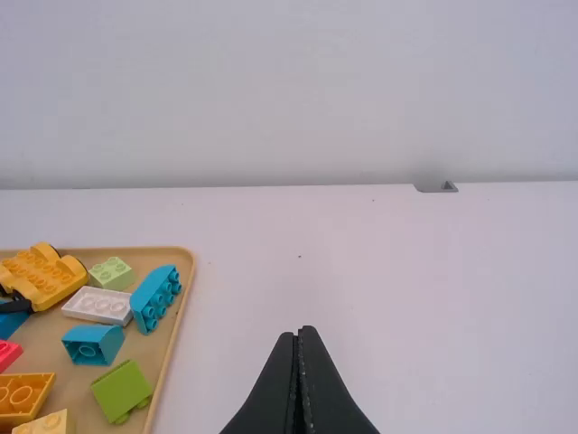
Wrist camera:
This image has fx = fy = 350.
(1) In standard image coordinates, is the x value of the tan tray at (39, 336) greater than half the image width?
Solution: No
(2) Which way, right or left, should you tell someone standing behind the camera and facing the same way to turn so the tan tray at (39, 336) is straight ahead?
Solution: Left
